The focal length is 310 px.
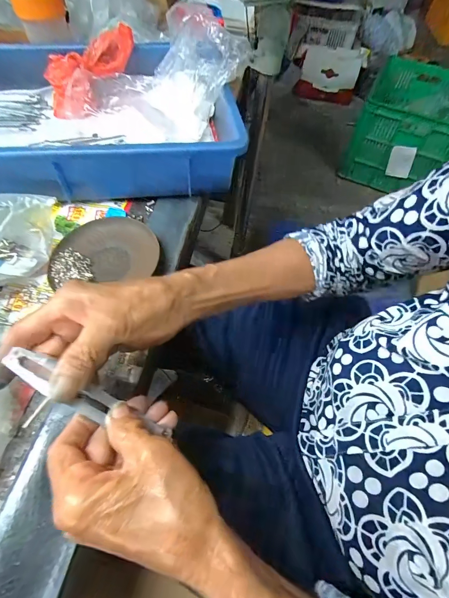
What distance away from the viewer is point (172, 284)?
223 mm

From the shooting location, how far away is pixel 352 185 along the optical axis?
1719 millimetres

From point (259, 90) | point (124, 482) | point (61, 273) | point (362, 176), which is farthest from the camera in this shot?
point (362, 176)

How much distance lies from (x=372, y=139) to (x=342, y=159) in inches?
6.61

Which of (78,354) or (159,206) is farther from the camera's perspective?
(159,206)

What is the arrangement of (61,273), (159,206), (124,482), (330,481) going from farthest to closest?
(159,206) > (61,273) > (330,481) > (124,482)

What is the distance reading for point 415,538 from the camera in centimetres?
19.0

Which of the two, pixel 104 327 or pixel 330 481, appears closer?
pixel 104 327

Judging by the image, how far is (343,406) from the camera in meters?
0.27

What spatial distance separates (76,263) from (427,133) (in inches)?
65.62

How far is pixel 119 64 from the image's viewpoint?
1.637ft

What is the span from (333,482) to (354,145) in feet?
5.50

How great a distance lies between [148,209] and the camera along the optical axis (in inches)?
15.70

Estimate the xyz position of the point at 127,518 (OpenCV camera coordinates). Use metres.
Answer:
(-0.047, 0.107, 0.150)

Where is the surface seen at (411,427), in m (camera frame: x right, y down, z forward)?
(0.133, 0.091, 0.219)

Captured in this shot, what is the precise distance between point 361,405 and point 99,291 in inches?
8.80

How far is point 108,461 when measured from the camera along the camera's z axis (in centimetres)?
18.8

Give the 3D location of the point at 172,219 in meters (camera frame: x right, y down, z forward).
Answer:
(-0.064, -0.099, 0.383)

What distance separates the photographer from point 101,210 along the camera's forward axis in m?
0.40

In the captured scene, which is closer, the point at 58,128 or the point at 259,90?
the point at 58,128

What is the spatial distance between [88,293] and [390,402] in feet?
0.78

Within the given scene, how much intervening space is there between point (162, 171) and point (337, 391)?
0.31 meters

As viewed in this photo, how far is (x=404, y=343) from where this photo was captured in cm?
22.1
